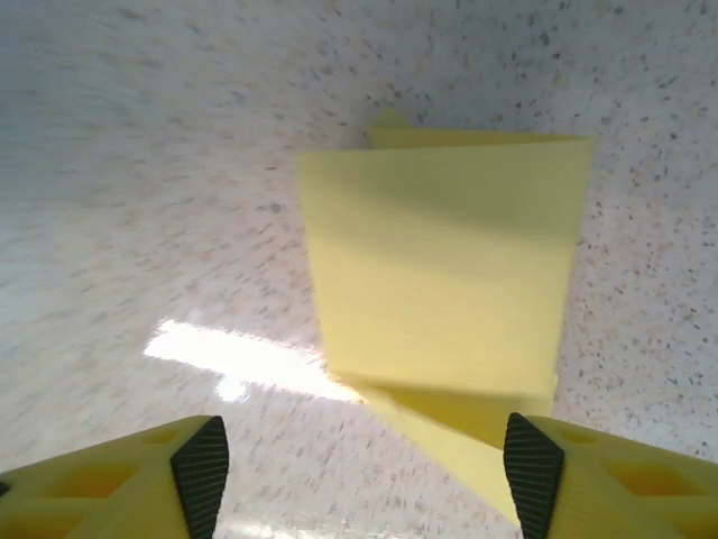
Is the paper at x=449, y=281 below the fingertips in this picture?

No.

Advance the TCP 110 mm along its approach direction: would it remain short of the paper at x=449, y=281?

no

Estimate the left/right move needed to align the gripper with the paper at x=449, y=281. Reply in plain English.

I need to move sideways to line up with the paper at x=449, y=281, and the move is 31 mm to the right.

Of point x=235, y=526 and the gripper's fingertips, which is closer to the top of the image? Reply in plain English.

The gripper's fingertips are nearer the top of the image than point x=235, y=526.

